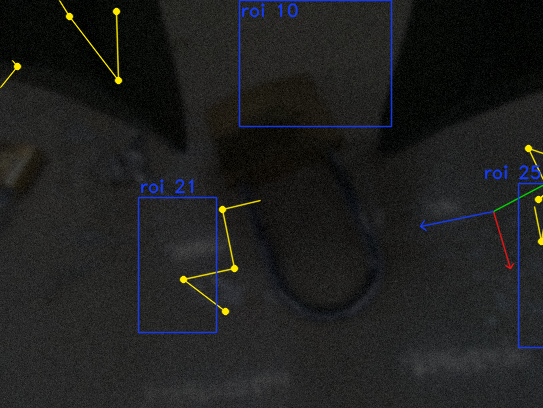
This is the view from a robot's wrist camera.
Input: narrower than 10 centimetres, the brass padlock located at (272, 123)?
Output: yes
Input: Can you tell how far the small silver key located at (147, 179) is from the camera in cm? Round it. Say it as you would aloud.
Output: seventeen centimetres
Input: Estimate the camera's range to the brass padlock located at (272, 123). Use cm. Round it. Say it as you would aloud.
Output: fifteen centimetres
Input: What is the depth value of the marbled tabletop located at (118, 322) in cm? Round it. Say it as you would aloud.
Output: fourteen centimetres
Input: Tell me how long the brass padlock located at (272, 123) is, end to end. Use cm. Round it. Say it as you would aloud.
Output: eleven centimetres
